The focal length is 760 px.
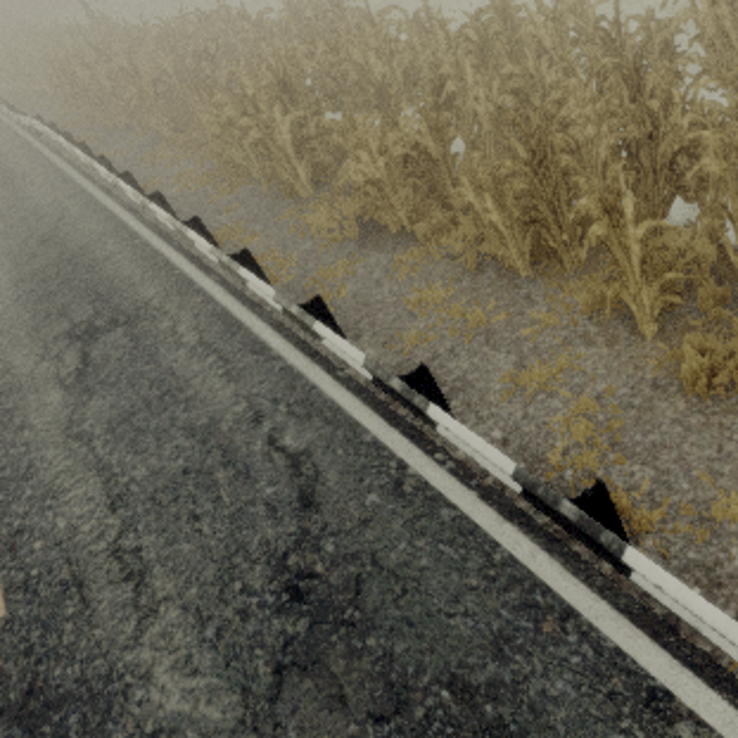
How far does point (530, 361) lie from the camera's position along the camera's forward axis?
7215 mm

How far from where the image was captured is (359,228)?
1070cm

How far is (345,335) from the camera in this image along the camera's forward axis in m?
8.26

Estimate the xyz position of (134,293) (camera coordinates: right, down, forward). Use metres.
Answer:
(-3.49, -1.22, 11.86)

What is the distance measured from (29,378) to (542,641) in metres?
8.49

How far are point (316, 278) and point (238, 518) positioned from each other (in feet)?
13.1

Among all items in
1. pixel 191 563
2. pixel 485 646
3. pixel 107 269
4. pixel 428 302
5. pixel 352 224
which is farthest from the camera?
pixel 107 269

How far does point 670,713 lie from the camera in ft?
14.5

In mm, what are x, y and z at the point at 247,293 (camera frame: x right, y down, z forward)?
(-1615, -1106, 10632)

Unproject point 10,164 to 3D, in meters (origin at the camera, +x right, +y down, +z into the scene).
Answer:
(-9.95, -5.88, 21.99)

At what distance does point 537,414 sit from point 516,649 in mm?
2215

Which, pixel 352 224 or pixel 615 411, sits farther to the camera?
pixel 352 224

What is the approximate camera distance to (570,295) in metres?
7.64

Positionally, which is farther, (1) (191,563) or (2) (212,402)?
(2) (212,402)

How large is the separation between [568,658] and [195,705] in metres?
2.72

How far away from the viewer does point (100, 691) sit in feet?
20.9

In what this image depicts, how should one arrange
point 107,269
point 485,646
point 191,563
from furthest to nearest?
point 107,269
point 191,563
point 485,646

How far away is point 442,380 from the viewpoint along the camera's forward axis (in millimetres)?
7591

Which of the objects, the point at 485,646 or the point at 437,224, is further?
the point at 437,224

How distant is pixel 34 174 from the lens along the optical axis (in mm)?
20091

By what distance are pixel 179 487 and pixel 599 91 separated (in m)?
6.52

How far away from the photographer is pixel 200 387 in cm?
906

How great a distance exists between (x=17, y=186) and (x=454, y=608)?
59.8 feet
